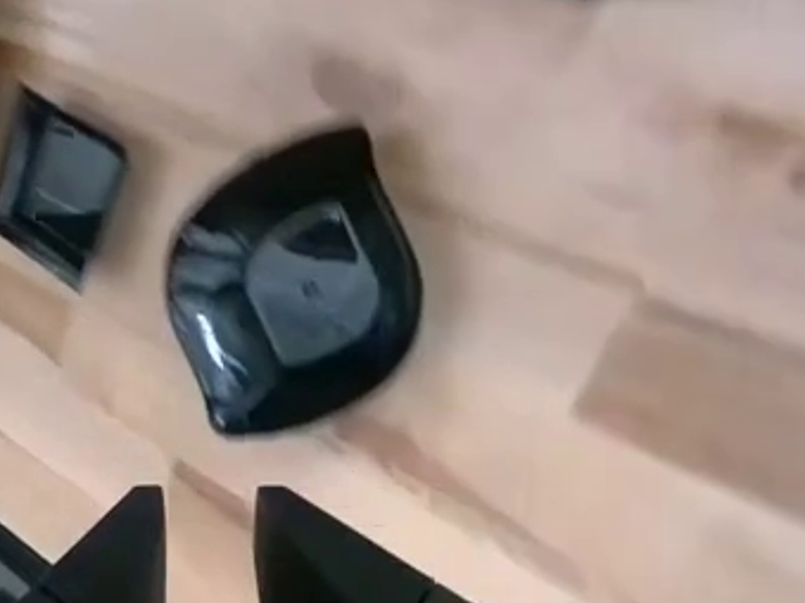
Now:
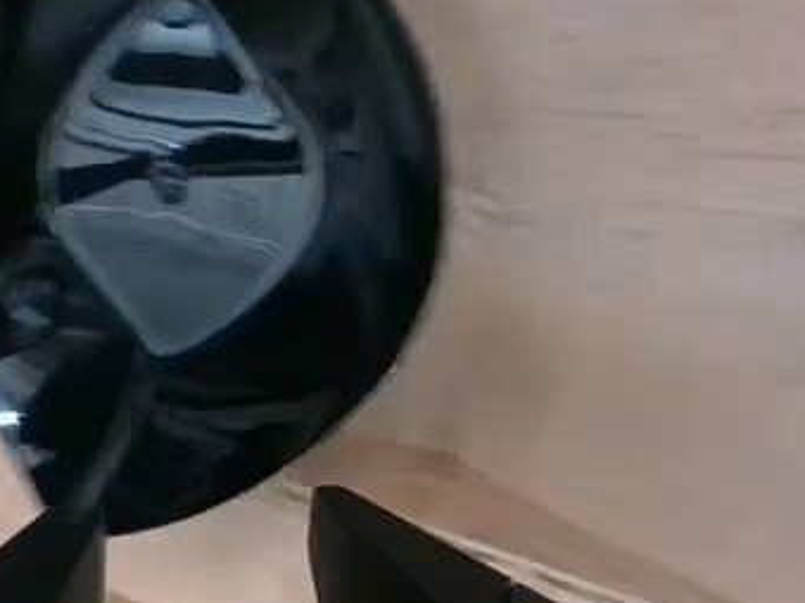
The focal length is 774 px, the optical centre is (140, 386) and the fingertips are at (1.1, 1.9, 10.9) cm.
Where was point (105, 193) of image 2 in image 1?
[278, 287]
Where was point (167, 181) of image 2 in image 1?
[308, 286]
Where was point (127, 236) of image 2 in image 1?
[283, 308]
